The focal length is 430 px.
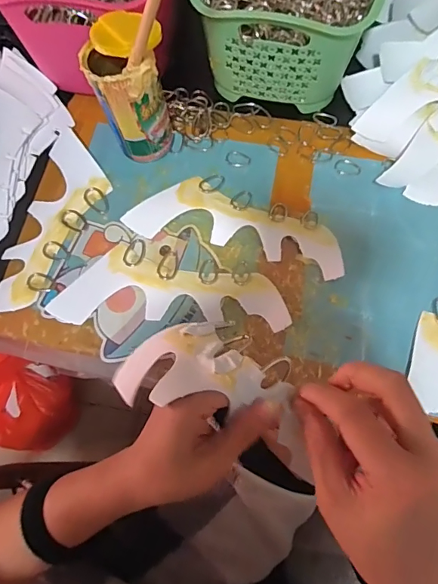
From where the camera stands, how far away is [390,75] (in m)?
0.485

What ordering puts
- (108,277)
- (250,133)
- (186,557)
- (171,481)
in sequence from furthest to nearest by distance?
(250,133), (108,277), (186,557), (171,481)

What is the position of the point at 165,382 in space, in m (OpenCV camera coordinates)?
(-0.033, 0.057, 0.271)

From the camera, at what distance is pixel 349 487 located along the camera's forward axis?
0.238m

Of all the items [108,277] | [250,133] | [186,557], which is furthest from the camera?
[250,133]

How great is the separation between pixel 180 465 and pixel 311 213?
30.8 cm

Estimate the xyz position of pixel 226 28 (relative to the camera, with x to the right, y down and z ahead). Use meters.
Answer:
(0.007, -0.267, 0.437)

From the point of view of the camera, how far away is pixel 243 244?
0.460 metres

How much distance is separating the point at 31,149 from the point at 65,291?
0.631 ft

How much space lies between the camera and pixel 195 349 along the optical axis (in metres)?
0.289

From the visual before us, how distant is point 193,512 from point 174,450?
172 mm

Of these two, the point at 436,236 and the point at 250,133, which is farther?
the point at 250,133

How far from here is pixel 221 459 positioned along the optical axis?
26.1 cm

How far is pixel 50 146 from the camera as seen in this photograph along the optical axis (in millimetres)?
514

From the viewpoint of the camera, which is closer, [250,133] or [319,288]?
[319,288]

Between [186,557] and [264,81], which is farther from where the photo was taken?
[264,81]

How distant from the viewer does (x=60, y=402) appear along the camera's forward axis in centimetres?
103.8

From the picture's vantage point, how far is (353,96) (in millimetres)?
514

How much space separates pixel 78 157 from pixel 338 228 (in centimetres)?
30.3

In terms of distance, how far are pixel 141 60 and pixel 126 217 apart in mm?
155

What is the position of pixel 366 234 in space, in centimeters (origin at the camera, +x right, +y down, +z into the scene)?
(15.6, -6.1, 45.8)

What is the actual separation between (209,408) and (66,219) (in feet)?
0.997

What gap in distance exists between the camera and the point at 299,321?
428 mm
